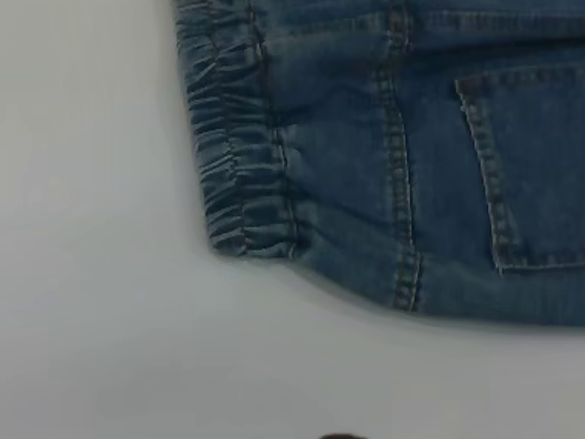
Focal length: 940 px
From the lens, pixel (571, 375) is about 424 millimeters away.
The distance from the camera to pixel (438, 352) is 431 millimeters.
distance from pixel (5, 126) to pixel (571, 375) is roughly 313 millimeters
